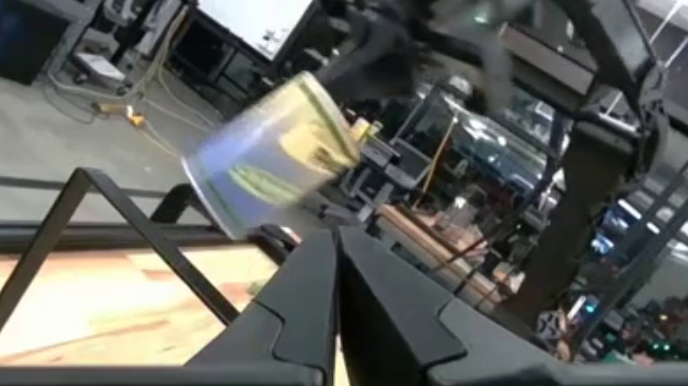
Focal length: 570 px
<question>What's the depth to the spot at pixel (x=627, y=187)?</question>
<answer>Close to 24.8 in.</answer>
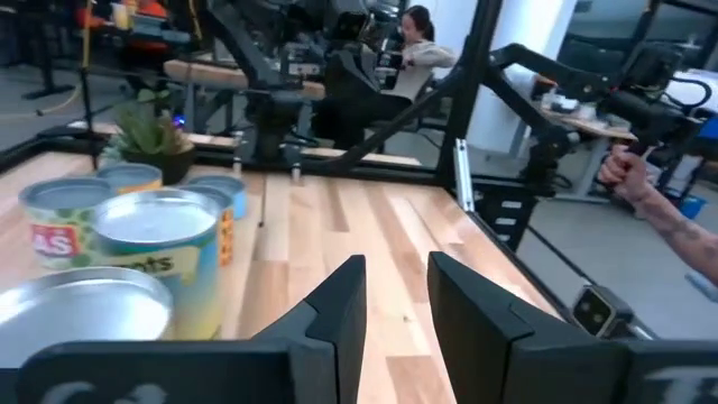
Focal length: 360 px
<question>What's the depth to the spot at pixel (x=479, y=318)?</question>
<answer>Close to 2.7 in.</answer>
